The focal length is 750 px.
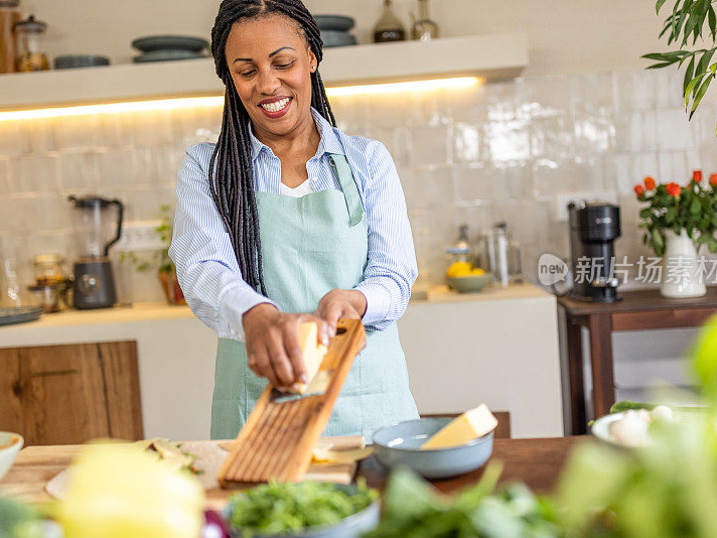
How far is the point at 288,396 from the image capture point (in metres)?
1.14

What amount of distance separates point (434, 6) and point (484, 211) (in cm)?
88

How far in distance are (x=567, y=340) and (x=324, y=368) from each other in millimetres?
2051

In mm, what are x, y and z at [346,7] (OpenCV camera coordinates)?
(-49, -1096, 3125)

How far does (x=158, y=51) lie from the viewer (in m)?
2.92

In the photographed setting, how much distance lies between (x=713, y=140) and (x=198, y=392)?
89.6 inches

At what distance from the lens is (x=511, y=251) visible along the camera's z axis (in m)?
3.05

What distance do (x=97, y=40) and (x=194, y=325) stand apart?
1.40 m

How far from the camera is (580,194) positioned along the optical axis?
122 inches

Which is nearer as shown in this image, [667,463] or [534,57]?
[667,463]

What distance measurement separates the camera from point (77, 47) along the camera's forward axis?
323 cm

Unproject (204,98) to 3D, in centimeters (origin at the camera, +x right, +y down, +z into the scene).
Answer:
(-64, -71, 311)

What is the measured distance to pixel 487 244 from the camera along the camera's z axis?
3027mm

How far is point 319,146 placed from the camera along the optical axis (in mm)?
1714

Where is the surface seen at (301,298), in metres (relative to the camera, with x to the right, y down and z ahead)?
(-0.13, 0.07, 1.64)

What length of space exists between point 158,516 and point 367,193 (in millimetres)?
1242

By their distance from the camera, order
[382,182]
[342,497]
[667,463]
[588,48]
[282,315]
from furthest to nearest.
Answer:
[588,48]
[382,182]
[282,315]
[342,497]
[667,463]

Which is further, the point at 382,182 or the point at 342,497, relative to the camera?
the point at 382,182

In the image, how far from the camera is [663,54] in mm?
1846

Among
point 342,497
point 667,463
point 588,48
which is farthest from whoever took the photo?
point 588,48

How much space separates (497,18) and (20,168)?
7.10 ft

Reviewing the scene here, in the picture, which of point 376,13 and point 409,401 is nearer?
point 409,401

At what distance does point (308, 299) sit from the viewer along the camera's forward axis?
1639 millimetres
